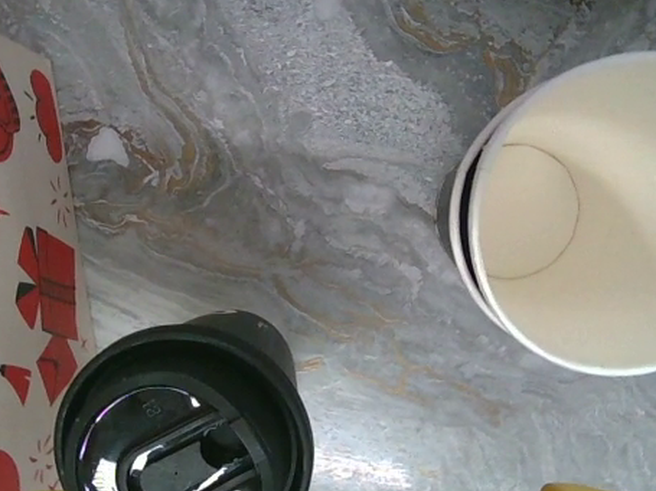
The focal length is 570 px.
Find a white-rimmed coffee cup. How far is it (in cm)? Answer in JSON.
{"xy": [616, 209], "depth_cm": 22.5}
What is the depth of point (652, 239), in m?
0.202
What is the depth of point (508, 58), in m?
0.266
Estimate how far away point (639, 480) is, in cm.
29.9
